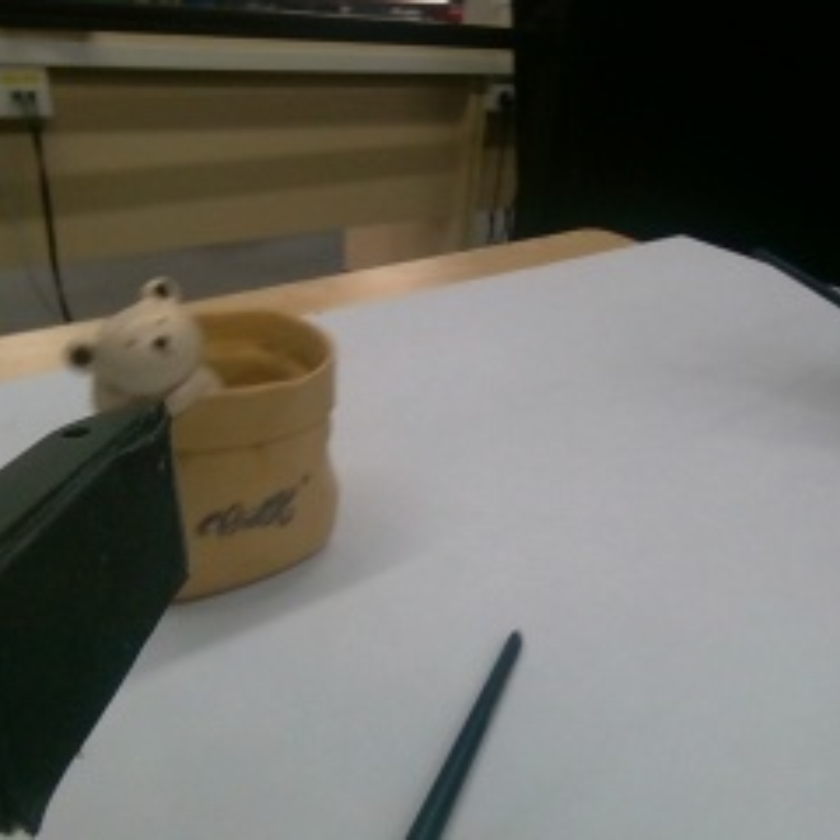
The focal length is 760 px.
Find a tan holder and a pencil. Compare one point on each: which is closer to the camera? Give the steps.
Tan holder: at (250, 435), depth ~ 23.4 cm
Pencil: at (446, 789), depth ~ 19.9 cm
Compare the depths: 19.9 < 23.4
Answer: pencil
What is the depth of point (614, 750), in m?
0.22
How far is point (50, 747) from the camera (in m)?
0.07
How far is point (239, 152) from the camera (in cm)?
159.5
